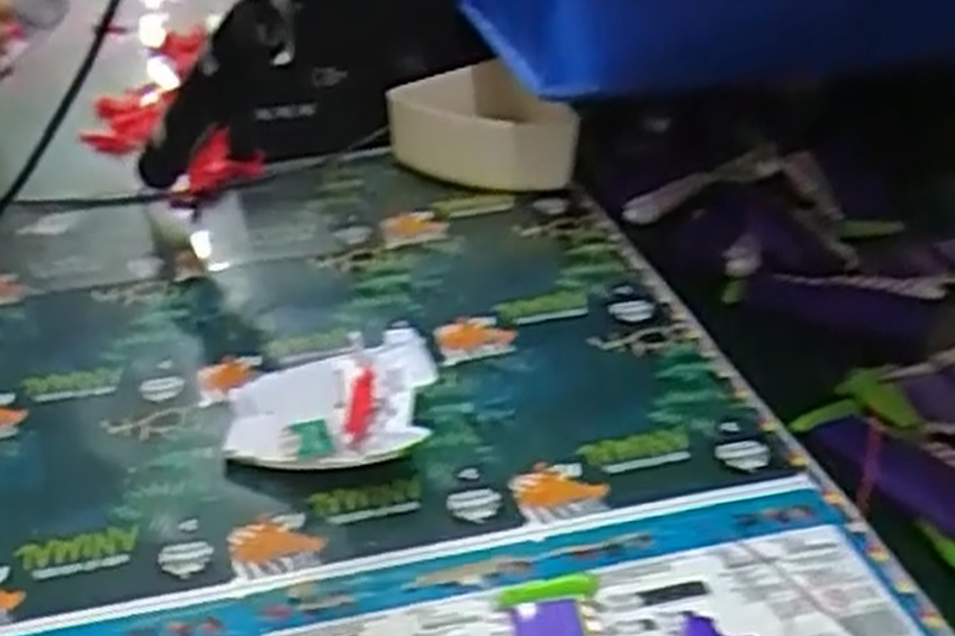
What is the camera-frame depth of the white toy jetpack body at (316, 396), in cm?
60.9
